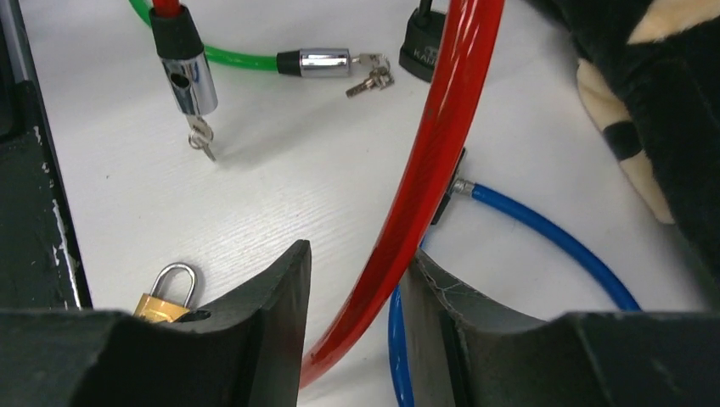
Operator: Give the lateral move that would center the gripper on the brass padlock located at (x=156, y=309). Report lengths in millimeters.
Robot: 134 mm left
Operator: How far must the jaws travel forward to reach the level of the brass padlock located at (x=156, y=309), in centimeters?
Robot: approx. 1.9 cm
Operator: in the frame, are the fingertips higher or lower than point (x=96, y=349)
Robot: higher
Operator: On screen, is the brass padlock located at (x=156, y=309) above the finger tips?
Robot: no
